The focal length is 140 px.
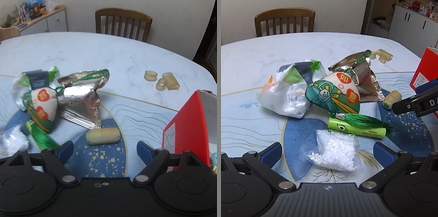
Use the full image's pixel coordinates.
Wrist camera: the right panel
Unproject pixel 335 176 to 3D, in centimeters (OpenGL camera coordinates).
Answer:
(0.6, -7.8, -15.0)

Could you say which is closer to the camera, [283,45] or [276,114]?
[276,114]

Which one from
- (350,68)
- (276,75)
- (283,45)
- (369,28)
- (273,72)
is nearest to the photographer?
(276,75)

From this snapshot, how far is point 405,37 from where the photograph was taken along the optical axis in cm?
189.1

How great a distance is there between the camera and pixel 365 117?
0.611 feet

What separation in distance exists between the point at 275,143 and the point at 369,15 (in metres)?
3.234

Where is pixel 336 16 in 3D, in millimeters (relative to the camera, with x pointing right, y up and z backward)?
(65, 799, -1044)

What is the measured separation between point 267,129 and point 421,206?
0.190 metres

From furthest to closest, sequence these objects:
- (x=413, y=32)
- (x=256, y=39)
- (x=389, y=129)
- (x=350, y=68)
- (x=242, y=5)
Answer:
(x=413, y=32) > (x=242, y=5) > (x=256, y=39) > (x=350, y=68) > (x=389, y=129)

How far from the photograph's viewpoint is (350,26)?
116.7cm

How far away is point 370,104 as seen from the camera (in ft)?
0.786

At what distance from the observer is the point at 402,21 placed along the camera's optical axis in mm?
1832

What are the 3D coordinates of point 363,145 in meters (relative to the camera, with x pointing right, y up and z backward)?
(0.046, -0.050, -0.182)

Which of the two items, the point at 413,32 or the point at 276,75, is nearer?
the point at 276,75

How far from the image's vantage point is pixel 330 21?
1.065 metres

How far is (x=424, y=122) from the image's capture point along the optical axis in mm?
226

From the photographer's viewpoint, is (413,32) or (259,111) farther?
(413,32)

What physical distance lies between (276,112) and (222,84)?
16.7 centimetres

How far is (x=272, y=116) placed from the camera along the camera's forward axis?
19.8cm

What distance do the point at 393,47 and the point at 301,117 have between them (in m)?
0.493

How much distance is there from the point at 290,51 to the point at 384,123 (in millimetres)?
299

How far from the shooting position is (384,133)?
7.15 inches

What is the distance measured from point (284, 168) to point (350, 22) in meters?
1.329
